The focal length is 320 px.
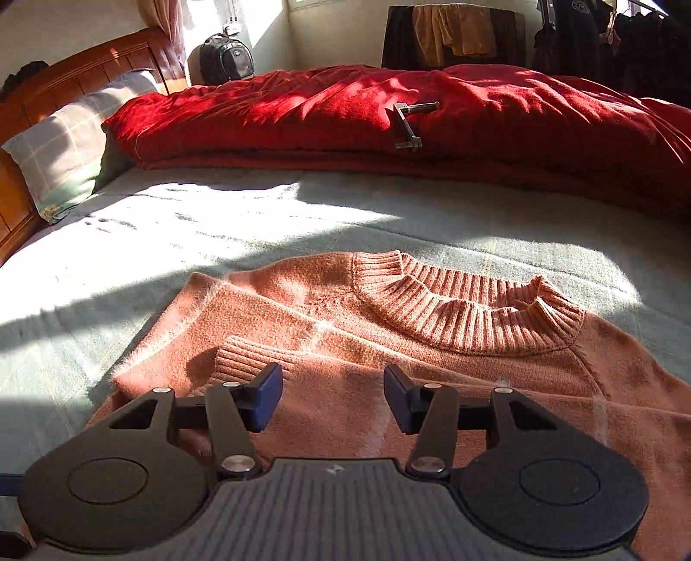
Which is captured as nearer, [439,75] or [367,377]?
[367,377]

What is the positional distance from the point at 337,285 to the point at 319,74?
680 millimetres

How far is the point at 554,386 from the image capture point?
0.170 metres

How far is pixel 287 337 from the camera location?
9.42 inches

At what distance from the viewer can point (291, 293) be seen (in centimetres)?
28.5

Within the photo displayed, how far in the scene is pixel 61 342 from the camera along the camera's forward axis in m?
0.299

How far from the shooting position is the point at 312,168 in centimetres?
50.2

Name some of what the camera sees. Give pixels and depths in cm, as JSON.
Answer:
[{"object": "salmon-pink knitted sweater", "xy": [432, 345], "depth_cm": 21.8}, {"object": "pale checked bed cover", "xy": [215, 225], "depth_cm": 43.0}, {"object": "folded red quilt", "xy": [388, 112], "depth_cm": 45.2}]

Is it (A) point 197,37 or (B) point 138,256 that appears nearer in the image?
(B) point 138,256

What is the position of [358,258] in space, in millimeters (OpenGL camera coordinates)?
(22, 34, -287)

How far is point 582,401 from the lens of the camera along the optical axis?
143mm

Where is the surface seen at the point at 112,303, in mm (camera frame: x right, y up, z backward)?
(-280, -9, -338)

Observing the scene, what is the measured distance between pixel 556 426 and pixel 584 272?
10.38 inches

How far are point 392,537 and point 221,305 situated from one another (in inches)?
10.29

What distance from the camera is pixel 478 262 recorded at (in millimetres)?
277

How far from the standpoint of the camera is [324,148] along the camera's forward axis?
1.653ft

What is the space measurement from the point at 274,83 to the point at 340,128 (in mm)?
459

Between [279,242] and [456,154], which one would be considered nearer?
[279,242]
